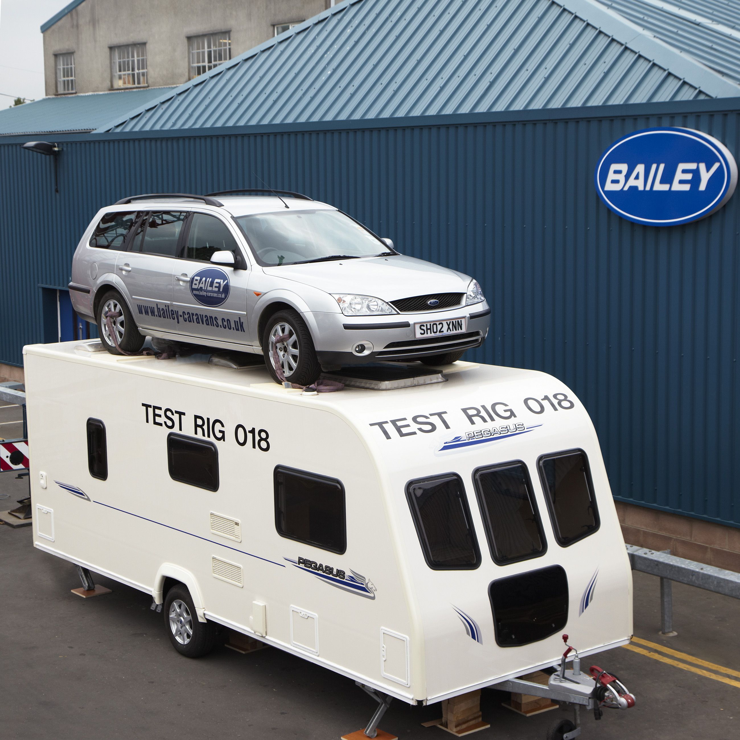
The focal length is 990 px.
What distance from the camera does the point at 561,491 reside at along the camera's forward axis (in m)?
7.40

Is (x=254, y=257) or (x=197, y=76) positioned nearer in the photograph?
(x=254, y=257)

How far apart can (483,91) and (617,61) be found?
196 centimetres

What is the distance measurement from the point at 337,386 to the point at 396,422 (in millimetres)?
815

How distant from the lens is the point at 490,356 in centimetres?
1274

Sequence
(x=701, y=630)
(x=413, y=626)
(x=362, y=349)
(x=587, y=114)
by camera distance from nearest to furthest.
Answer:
(x=413, y=626), (x=362, y=349), (x=701, y=630), (x=587, y=114)

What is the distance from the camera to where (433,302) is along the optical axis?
7980mm

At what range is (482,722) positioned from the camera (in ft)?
24.2

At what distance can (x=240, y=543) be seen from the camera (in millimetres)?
7840

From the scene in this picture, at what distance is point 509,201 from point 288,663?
6348 millimetres

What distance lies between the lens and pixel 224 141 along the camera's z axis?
51.3 feet

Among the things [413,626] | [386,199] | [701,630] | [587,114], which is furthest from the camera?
[386,199]

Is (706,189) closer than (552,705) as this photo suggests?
No

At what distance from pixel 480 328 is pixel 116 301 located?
3.69 m

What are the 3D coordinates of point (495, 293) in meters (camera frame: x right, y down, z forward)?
(1.60, -0.97, 12.50)

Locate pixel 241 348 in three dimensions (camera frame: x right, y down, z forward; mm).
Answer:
(-1109, -188, 8523)

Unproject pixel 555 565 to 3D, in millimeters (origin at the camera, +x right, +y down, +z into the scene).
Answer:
(1339, 1413, 7129)

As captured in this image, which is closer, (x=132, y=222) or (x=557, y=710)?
(x=557, y=710)

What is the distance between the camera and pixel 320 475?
23.3ft

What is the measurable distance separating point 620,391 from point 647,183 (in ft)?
7.81

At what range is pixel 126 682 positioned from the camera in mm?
8219

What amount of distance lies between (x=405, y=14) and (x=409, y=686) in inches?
509

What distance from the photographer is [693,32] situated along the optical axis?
1499 centimetres
